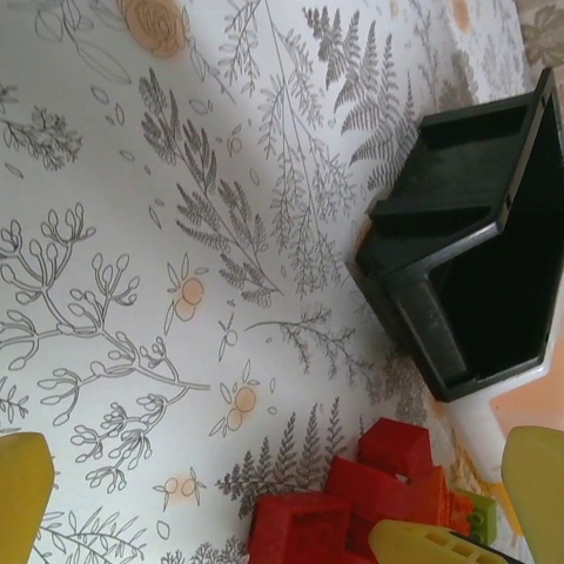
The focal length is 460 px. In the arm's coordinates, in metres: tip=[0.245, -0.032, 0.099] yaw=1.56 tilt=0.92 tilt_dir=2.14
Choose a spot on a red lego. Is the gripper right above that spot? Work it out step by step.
Red lego: pixel (300, 528)
Spot straight below the gripper: (83, 387)
Error right in the picture: about 0.088 m
Error up in the picture: about -0.075 m
Picture right, in the arm's axes = (cos(yaw), sin(yaw)) = (cos(1.56), sin(1.56)) = (0.011, 1.000)
Picture up, in the arm's axes = (-sin(yaw), cos(yaw)) = (-1.000, 0.011)
Move = error right * picture right + error up * picture up = 0.088 * (0.011, 1.000) + (-0.075) * (-1.000, 0.011) = (0.076, 0.087) m
Target = tip + move = (0.245, -0.032) + (0.076, 0.087) = (0.321, 0.055) m
Distance to move = sqrt(0.076^2 + 0.087^2) = 0.116 m
Lined up (within 0.02 m)? 0.116 >= 0.02, so no
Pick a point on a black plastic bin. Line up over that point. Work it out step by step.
Black plastic bin: pixel (490, 275)
Spot straight below the gripper: (83, 387)
Error right in the picture: about 0.291 m
Error up in the picture: about 0.037 m
Picture right, in the arm's axes = (cos(yaw), sin(yaw)) = (cos(1.56), sin(1.56)) = (0.011, 1.000)
Picture up, in the arm's axes = (-sin(yaw), cos(yaw)) = (-1.000, 0.011)
Move = error right * picture right + error up * picture up = 0.291 * (0.011, 1.000) + 0.037 * (-1.000, 0.011) = (-0.034, 0.291) m
Target = tip + move = (0.245, -0.032) + (-0.034, 0.291) = (0.211, 0.259) m
Distance to move = sqrt((-0.034)^2 + 0.291^2) = 0.293 m
Lined up before moving (within 0.02 m)? 0.293 >= 0.02, so no
